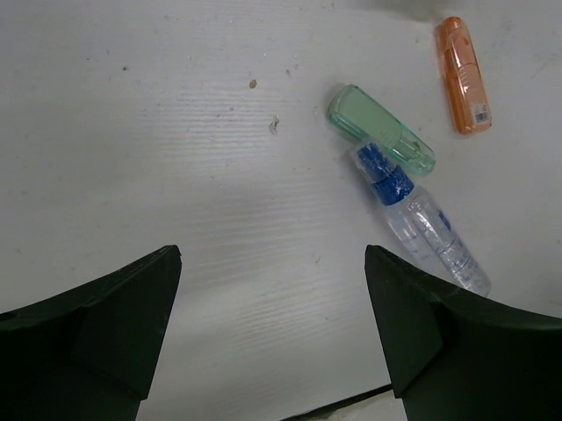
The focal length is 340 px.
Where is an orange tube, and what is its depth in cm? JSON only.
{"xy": [469, 103], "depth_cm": 24.4}
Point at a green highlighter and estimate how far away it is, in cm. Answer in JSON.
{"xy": [354, 111], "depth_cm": 21.6}
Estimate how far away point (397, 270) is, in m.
0.11
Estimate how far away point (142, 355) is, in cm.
11.2
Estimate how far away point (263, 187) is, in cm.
20.8
